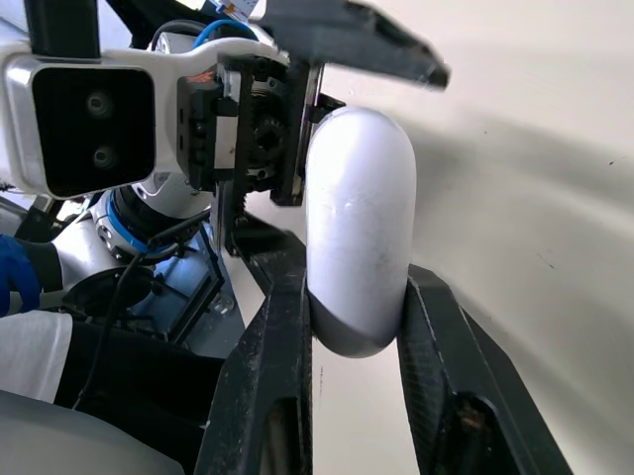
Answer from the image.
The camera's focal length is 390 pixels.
[request] From this vantage point, how far off is the point at (492, 227), in cm? Roughly is fine. Answer in JSON.
[reply] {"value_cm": 18}
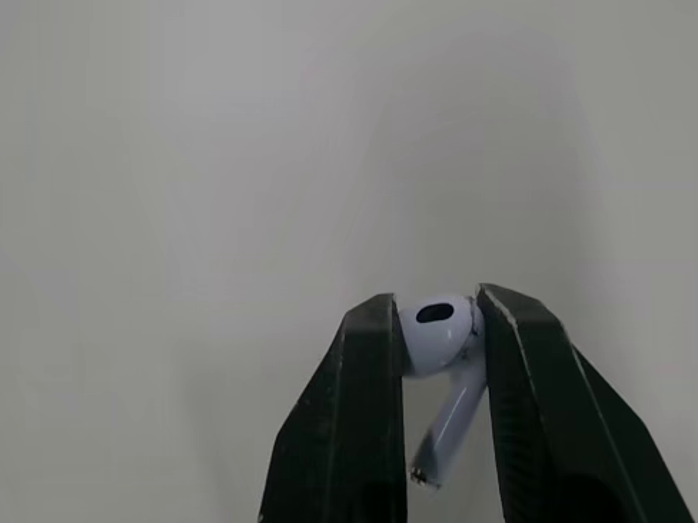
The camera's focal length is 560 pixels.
[request] From this vantage point, how far off is the point at (512, 517), in cm? Roughly is fine. Answer in JSON.
[reply] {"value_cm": 7}
